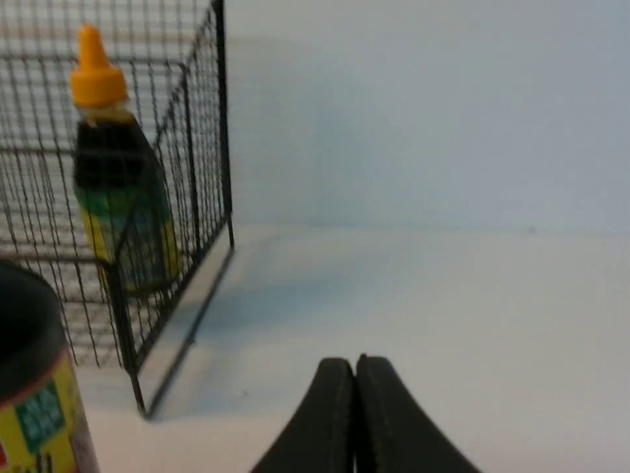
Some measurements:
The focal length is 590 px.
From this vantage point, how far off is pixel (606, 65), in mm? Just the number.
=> 495
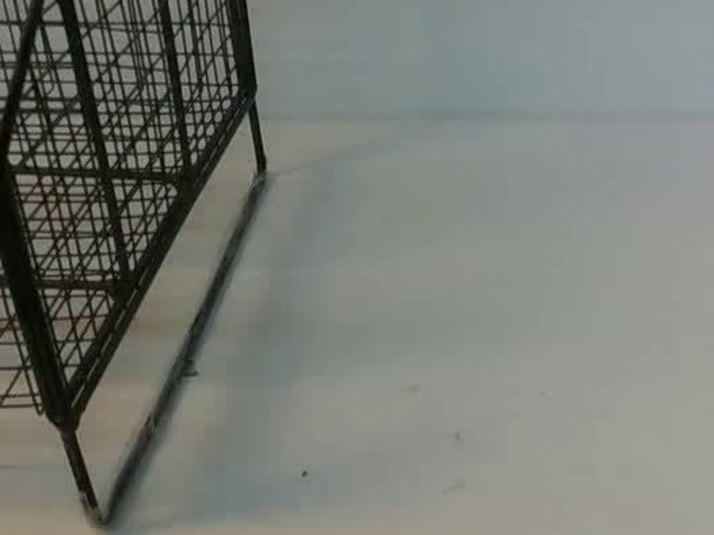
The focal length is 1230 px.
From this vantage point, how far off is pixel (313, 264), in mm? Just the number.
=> 451
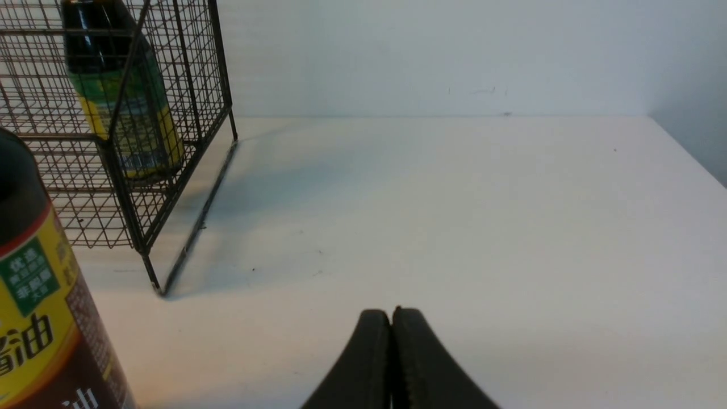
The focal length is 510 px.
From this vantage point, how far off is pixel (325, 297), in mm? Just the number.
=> 324
